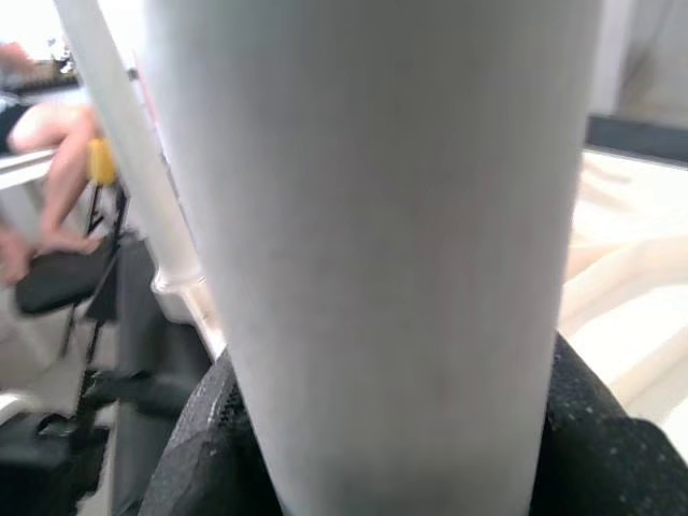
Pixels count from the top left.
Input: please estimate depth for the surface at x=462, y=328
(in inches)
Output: roughly 1.9 inches
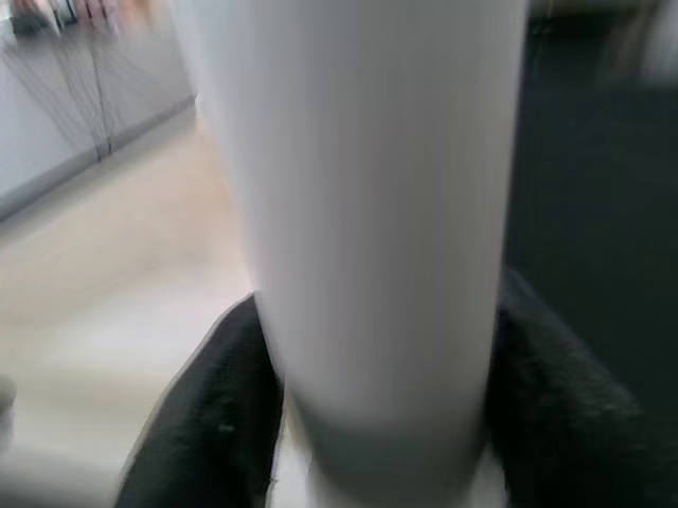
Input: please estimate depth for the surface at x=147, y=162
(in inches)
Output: roughly 16.0 inches
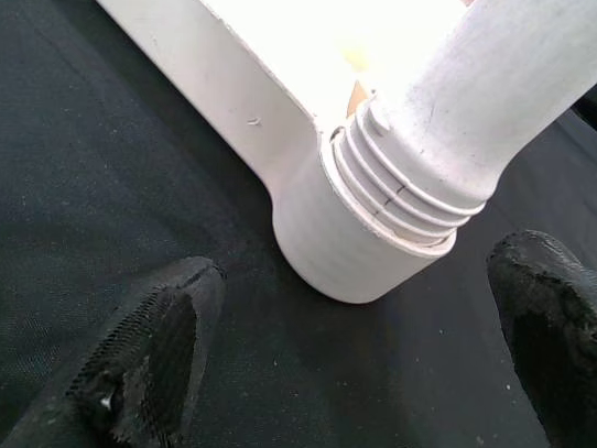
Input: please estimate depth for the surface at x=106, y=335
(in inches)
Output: roughly 2.7 inches
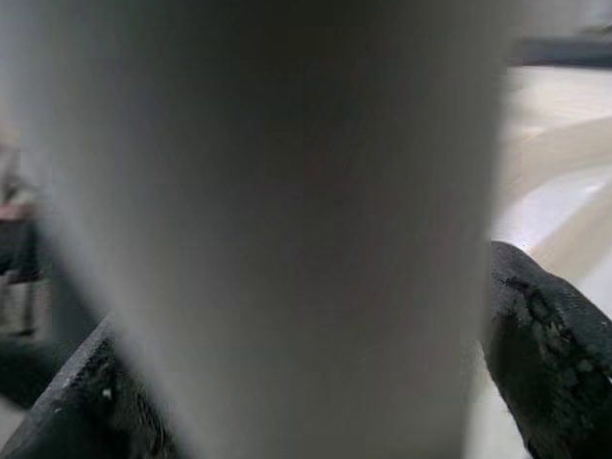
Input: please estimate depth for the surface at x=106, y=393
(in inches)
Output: roughly 2.4 inches
